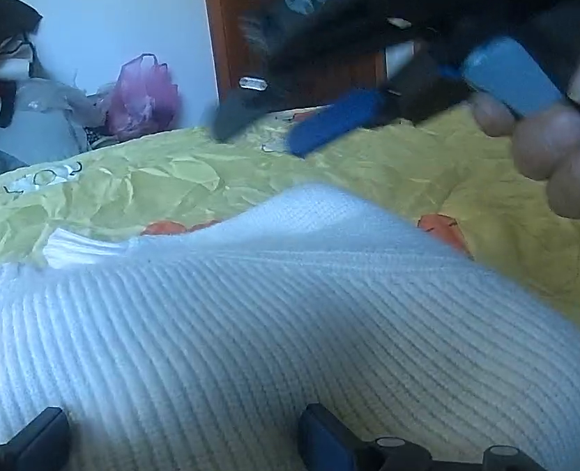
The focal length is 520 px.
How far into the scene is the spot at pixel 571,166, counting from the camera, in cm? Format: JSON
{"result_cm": 16.0}

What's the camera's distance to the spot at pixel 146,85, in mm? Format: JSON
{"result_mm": 2086}

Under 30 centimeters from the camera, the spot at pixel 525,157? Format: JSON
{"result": true}

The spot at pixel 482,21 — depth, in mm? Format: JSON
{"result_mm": 161}

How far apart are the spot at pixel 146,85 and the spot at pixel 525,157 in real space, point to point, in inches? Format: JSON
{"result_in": 83.3}

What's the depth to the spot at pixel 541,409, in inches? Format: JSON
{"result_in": 5.8}

